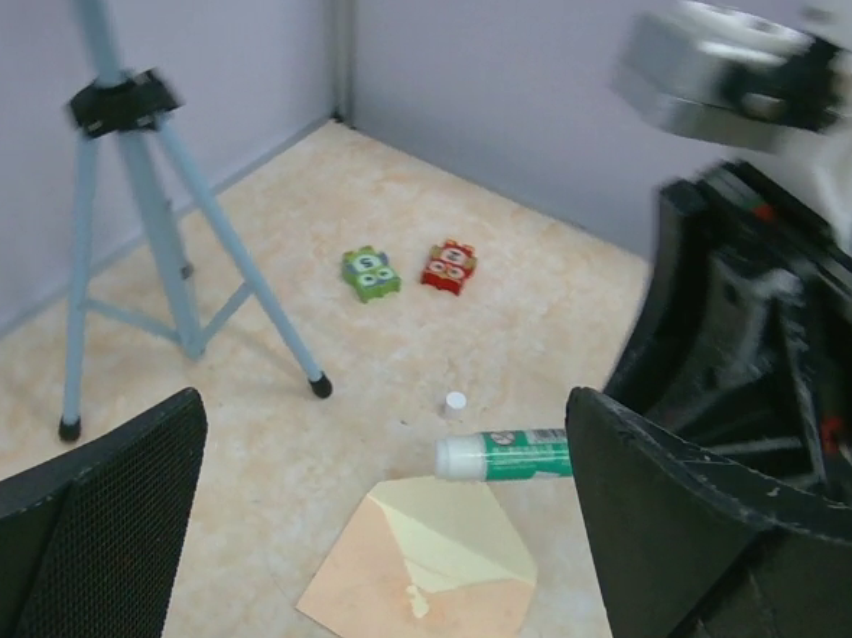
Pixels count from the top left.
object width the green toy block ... 53 mm
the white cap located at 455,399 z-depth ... 607 mm
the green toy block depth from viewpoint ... 716 mm
